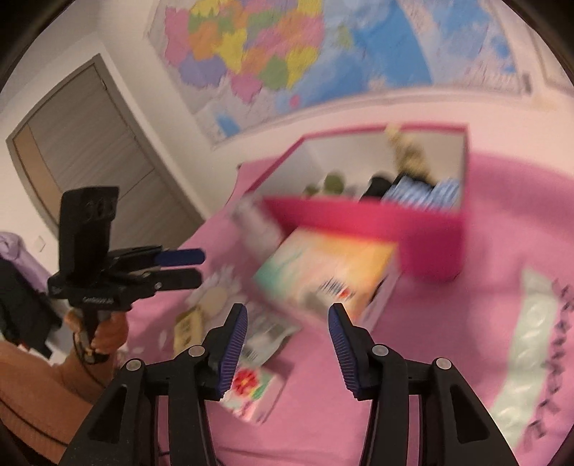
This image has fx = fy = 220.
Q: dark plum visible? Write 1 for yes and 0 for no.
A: 0
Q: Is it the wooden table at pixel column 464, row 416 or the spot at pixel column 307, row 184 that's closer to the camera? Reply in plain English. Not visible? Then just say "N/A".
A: N/A
Q: camera to the spot at pixel column 333, row 274 distance pls
Reply in plain English.
A: From where the picture was taken, the spot at pixel column 333, row 274 is about 18.6 cm away.
Q: Where in the image do you see the small flowered pack, and how far from the camera (in centimetres)? Not visible? Then just say "N/A".
A: column 251, row 391, 16.7 cm
Q: Could you estimate how far the spot at pixel column 195, row 302 is from the camera? Reply in plain English.
A: Looking through the camera, the spot at pixel column 195, row 302 is about 34.4 cm away.
